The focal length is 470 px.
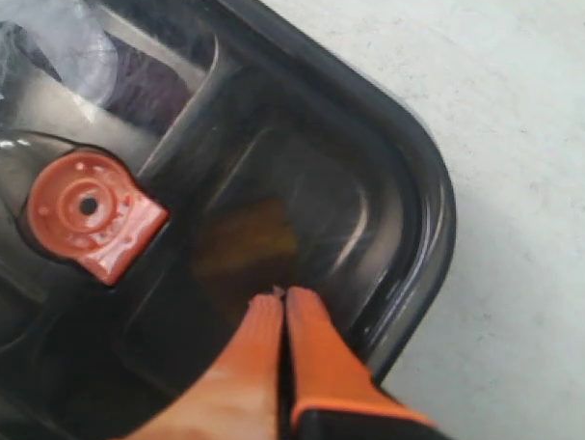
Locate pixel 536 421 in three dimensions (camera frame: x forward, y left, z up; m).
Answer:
(0.197, -0.098, -0.081)

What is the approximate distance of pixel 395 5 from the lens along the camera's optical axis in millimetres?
203

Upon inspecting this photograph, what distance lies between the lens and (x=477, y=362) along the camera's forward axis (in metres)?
0.198

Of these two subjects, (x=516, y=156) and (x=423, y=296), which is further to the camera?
(x=516, y=156)

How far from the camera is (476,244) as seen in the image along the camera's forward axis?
200 mm

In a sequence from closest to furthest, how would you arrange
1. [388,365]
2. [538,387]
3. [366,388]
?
[366,388]
[388,365]
[538,387]

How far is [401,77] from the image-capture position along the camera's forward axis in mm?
202

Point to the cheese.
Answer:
(246, 242)

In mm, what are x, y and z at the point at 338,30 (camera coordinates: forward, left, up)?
(203, -20, 82)

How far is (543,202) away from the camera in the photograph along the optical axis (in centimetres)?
20.1

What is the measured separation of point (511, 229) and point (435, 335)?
0.054m

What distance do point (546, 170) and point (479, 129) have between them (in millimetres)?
32

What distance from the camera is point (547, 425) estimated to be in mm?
197

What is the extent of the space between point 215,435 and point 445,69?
0.184m

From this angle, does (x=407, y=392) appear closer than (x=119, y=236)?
No

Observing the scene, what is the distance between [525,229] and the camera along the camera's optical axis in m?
0.200

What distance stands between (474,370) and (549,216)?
0.231ft

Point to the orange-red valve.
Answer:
[90,212]

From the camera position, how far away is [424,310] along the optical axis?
0.425 ft
